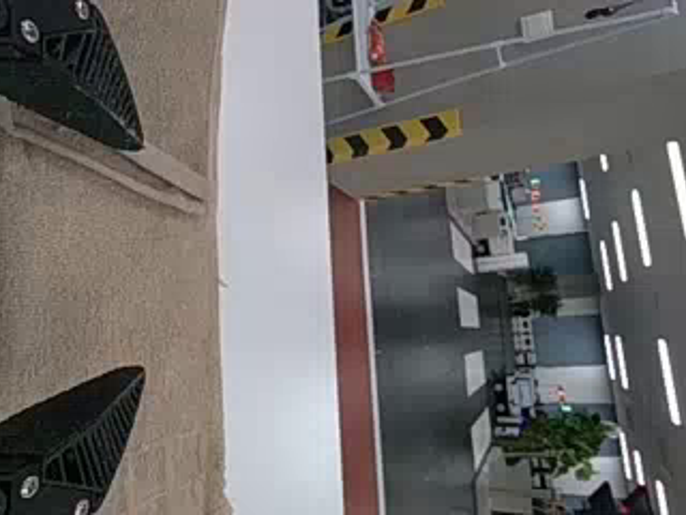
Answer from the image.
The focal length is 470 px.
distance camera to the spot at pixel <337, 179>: 261 centimetres
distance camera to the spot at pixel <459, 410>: 551 centimetres
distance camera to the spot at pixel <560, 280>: 1220 centimetres
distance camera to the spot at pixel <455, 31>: 214 centimetres
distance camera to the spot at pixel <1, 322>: 20 centimetres
